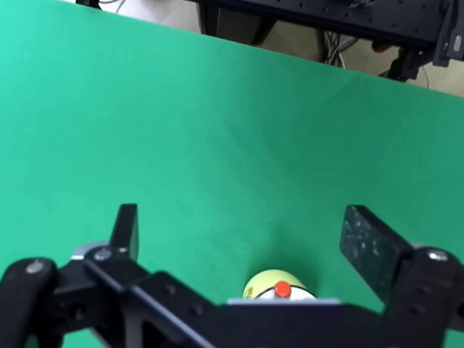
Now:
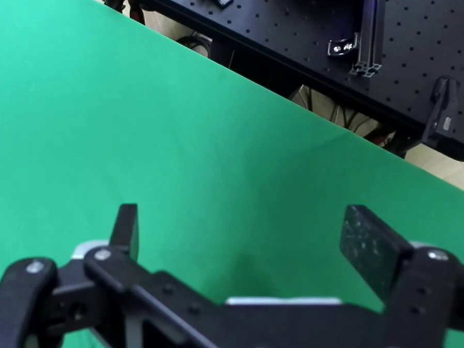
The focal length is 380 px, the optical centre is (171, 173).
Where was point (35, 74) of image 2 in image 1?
[43, 101]
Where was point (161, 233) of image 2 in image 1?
[203, 218]
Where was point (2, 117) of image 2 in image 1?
[30, 152]
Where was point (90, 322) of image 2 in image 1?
on the gripper
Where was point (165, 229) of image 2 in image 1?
[206, 213]
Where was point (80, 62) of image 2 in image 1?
[79, 76]
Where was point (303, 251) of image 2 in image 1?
[331, 201]
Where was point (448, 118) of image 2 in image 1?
[458, 37]
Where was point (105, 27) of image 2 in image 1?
[88, 28]
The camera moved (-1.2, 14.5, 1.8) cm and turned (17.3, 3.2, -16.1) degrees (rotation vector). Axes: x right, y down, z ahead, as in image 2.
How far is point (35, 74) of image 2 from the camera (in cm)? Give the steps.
Same point in image 1: (43, 101)
Lens distortion: small
With the camera's turn undone = (43, 101) rotated by (-17.3, -3.2, 16.1) degrees = (32, 180)
Disparity in y = 180 − 74 = 106 px
Pixels from centre = 180 − 173 = 7 px
Depth = (focal length × move down − pixels from centre × move ahead) ÷ disparity = (380 × 14.5 − 7 × 1.8) ÷ 106 = (5510 − 12.6) ÷ 106 = 5497.4 ÷ 106 = 51.9 cm
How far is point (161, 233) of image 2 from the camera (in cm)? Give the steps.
Same point in image 1: (203, 218)
Lens distortion: small
With the camera's turn undone = (203, 218) rotated by (-17.3, -3.2, 16.1) degrees = (152, 346)
Disparity in y = 346 − 233 = 113 px
Pixels from centre = 346 − 173 = 173 px
Depth = (focal length × move down − pixels from centre × move ahead) ÷ disparity = (380 × 14.5 − 173 × 1.8) ÷ 113 = (5510 − 311.4) ÷ 113 = 5198.6 ÷ 113 = 46.0 cm
